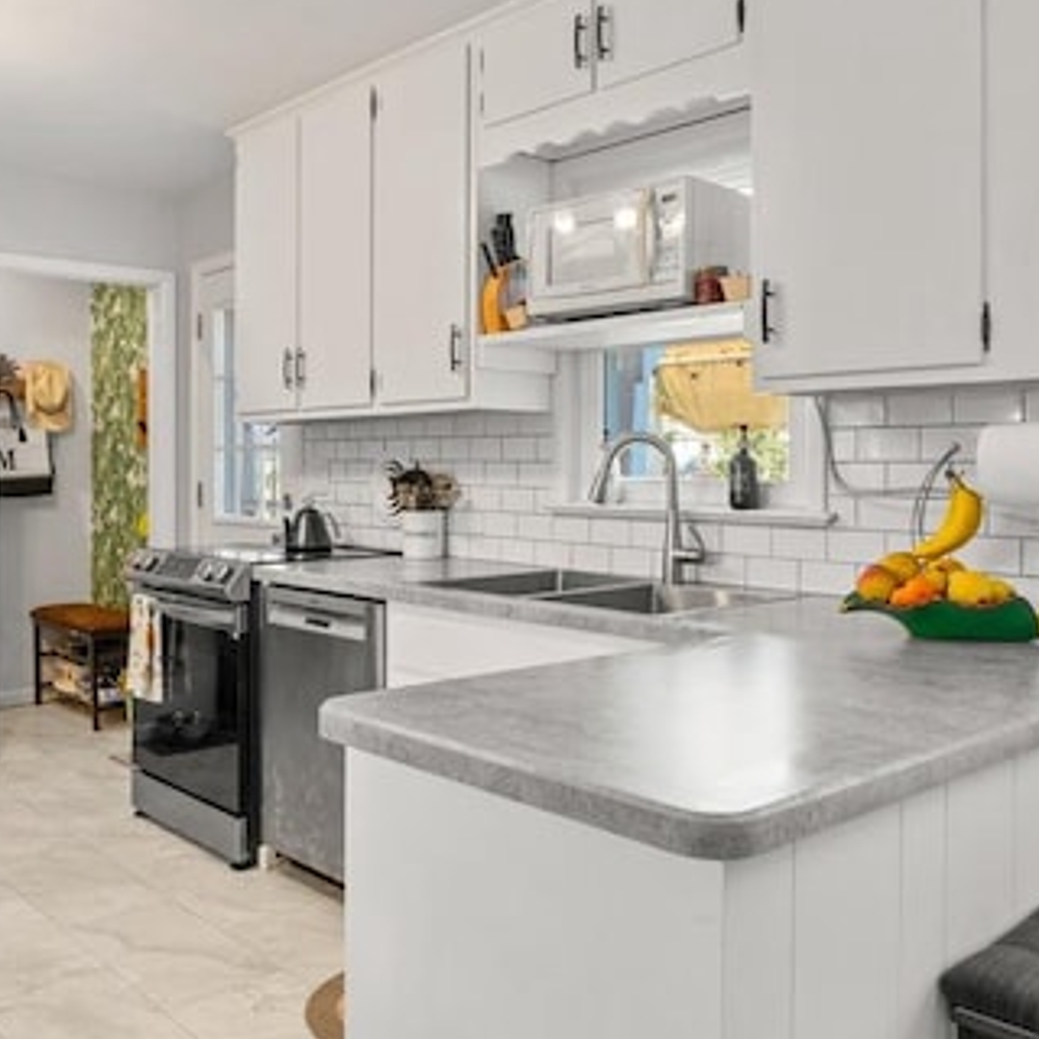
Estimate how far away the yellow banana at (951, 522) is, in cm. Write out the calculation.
Opposite edges: (971, 482), (927, 562)
Real size: about 16.9 cm
Size in the image = sqrt((971 - 927)^2 + (562 - 482)^2) = 91 px
Focal length: about 1220 px
Distance from the camera = focal length * real size / size in the image = 1220 * 16.9 / 91 = 226.6 cm
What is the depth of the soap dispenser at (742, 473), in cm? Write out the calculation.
Opposite edges: (742, 424), (744, 511)
Real size: about 22.2 cm
Size in the image = sqrt((744 - 742)^2 + (511 - 424)^2) = 87 px
Distance from the camera = focal length * real size / size in the image = 1220 * 22.2 / 87 = 311.3 cm
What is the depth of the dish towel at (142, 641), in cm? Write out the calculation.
Opposite edges: (145, 593), (144, 700)
Real size: about 35.1 cm
Size in the image = sqrt((145 - 144)^2 + (700 - 593)^2) = 107 px
Distance from the camera = focal length * real size / size in the image = 1220 * 35.1 / 107 = 400.2 cm
